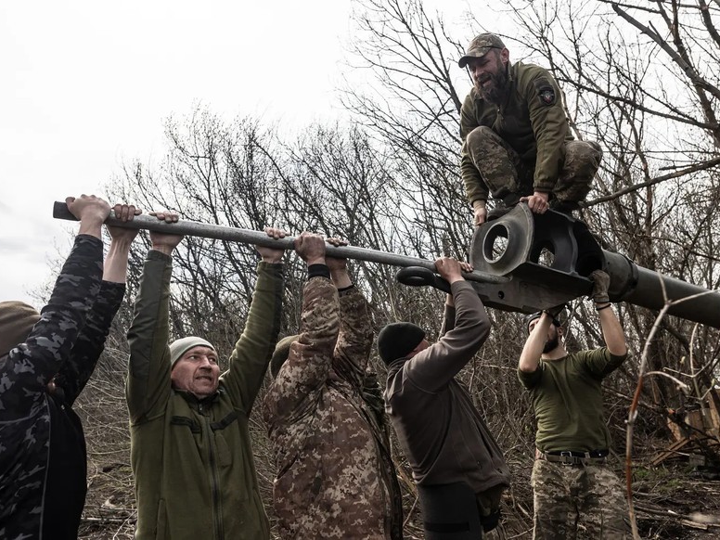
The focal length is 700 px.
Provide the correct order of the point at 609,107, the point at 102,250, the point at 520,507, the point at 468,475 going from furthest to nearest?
the point at 609,107 → the point at 520,507 → the point at 468,475 → the point at 102,250

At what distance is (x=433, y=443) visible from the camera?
12.1ft

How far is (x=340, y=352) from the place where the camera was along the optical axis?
3.71m

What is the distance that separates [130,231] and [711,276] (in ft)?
26.6

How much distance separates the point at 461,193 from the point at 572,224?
29.9 feet

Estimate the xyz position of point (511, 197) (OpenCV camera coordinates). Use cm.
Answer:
(105, -50, 478)

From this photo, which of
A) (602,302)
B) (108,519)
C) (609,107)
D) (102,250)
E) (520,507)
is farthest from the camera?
(609,107)

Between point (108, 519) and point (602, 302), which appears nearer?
point (602, 302)

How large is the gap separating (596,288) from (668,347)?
5.08 m

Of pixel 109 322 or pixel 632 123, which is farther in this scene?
pixel 632 123

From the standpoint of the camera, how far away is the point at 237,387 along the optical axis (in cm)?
349

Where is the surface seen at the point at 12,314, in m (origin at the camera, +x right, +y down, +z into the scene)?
(-1.38, 0.18, 2.81)

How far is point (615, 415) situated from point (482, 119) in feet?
18.7

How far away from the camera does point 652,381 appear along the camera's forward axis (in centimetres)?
884

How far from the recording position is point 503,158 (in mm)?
4713

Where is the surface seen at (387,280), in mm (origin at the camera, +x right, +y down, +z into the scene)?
(294, 114, 7460)

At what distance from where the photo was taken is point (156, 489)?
3.05 meters

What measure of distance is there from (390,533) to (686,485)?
5.28 m

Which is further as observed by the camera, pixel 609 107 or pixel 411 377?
pixel 609 107

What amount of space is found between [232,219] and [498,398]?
815 inches

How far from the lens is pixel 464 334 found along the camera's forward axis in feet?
11.6

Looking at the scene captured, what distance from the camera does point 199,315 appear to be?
17033mm

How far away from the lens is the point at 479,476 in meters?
3.62
